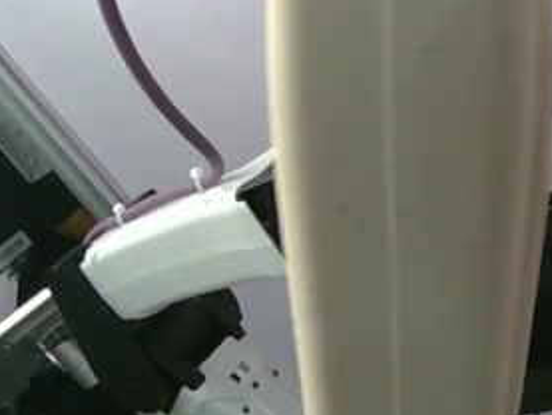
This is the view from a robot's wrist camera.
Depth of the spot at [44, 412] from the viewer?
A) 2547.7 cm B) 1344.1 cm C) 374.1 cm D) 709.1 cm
C
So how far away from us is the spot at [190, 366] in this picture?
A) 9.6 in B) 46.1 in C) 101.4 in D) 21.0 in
D
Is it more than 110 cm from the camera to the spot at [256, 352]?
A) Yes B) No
B
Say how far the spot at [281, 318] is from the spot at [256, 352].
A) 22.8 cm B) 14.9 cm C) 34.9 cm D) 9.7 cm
C
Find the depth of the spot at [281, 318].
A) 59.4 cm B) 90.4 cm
B
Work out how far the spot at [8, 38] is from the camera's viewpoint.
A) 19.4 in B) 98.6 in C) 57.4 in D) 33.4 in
D
